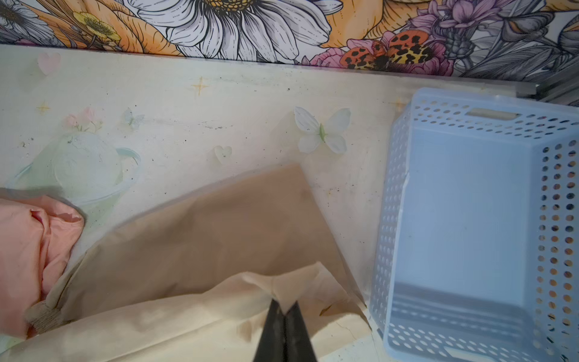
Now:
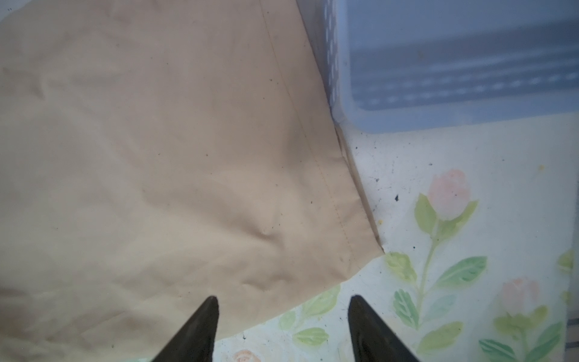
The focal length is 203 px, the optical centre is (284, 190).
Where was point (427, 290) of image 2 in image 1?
out of view
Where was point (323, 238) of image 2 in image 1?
out of view
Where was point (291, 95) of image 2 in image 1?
[350, 289]
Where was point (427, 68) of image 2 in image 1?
[424, 300]
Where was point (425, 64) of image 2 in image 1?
[423, 298]
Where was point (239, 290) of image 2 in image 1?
out of view
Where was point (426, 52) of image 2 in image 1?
[424, 292]
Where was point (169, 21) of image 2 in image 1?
[298, 235]
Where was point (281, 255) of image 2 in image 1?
out of view
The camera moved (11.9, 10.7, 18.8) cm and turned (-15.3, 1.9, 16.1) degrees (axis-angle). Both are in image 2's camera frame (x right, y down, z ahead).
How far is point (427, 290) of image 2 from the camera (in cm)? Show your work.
Match in image 1: out of view, so can't triangulate
Estimated depth ≈ 21.4 cm
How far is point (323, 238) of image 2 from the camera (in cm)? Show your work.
Match in image 1: out of view, so can't triangulate
Estimated depth ≈ 20.4 cm
